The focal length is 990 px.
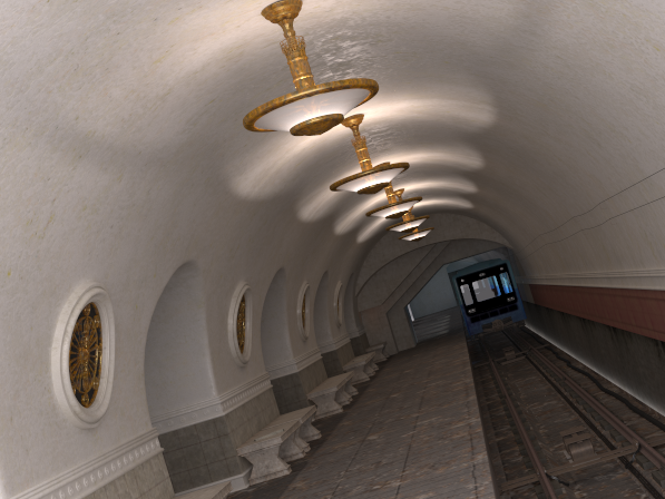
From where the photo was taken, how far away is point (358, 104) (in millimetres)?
7218

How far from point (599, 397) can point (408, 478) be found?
8.67m

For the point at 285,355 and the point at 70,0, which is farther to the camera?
the point at 285,355

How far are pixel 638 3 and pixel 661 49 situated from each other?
1.85 ft

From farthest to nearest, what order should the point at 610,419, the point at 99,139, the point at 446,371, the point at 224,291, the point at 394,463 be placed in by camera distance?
the point at 446,371
the point at 610,419
the point at 224,291
the point at 394,463
the point at 99,139

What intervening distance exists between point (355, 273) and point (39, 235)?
22995 millimetres

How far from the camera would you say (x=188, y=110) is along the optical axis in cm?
839

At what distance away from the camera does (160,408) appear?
12890 millimetres

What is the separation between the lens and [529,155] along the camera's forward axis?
44.3 ft

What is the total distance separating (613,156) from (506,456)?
6362 mm

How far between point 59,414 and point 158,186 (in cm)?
230

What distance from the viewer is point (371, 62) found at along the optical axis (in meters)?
9.48

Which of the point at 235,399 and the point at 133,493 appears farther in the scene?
the point at 235,399

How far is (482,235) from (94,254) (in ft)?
76.6

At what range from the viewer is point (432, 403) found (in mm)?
15487

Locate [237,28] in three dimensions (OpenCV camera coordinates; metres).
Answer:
(-0.68, -1.60, 7.31)

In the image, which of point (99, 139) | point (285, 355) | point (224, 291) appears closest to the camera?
point (99, 139)

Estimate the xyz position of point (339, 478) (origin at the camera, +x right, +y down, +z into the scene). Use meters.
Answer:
(0.08, 2.60, 11.17)

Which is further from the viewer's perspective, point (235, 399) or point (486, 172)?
point (486, 172)

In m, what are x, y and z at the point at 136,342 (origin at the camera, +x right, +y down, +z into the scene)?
(-1.93, 0.92, 9.96)

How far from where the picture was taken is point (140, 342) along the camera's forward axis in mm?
10098

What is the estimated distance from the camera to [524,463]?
45.3 feet

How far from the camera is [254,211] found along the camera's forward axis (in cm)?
1325
